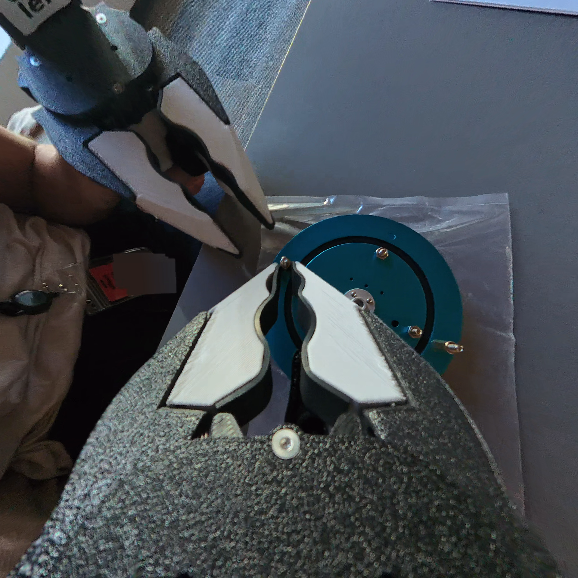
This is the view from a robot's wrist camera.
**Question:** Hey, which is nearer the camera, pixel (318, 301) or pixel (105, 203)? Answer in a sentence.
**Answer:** Of pixel (318, 301) and pixel (105, 203), the one in front from the camera's view is pixel (318, 301).

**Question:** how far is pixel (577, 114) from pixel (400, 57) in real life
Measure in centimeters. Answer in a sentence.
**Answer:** Measured in 3D, the distance from pixel (400, 57) to pixel (577, 114) is 13.8 centimetres.

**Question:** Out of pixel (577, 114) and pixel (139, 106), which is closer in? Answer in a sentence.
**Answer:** Of the two, pixel (577, 114) and pixel (139, 106), the one nearest the camera is pixel (139, 106).

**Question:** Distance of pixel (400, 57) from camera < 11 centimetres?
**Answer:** no

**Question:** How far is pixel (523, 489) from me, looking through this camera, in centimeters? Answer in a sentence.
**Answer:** The estimated depth of pixel (523, 489) from the camera is 14.5 centimetres.

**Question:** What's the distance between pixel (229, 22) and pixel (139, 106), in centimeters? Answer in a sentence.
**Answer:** In the real scene, pixel (229, 22) and pixel (139, 106) are separated by 159.6 centimetres, point to point.

